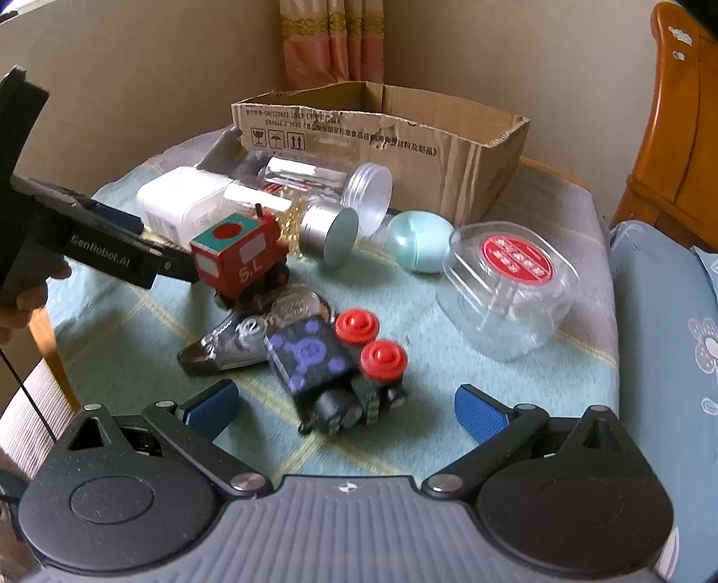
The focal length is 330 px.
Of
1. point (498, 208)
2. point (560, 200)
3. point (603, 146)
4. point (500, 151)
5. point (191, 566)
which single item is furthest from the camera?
point (603, 146)

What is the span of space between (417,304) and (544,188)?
0.280 m

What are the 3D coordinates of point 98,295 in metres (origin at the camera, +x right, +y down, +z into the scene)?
(-0.184, -0.009, 0.197)

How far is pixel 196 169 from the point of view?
243mm

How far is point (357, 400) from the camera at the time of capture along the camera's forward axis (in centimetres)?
12.9

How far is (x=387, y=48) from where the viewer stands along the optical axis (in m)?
0.793

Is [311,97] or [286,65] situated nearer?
[311,97]

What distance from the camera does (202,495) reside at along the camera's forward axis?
50 mm

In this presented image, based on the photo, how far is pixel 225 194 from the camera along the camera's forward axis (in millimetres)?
218

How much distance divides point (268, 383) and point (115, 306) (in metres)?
0.131

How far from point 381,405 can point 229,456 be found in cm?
7.8

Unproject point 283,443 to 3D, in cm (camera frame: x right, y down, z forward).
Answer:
(-2.8, 5.9, 13.6)

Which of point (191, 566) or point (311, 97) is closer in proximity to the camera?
point (191, 566)

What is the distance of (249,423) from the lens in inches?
5.59

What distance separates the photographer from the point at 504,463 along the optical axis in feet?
0.207

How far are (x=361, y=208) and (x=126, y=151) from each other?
584 millimetres

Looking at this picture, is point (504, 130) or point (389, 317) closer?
point (389, 317)

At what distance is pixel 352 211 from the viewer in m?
0.203

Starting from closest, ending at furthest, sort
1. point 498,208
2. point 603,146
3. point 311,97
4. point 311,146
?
point 311,146, point 498,208, point 311,97, point 603,146

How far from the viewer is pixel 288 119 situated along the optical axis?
257 mm

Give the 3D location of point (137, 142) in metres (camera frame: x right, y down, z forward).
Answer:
(-0.421, -0.332, 0.516)

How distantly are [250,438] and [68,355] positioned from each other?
142mm

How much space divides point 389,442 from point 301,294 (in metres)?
0.093
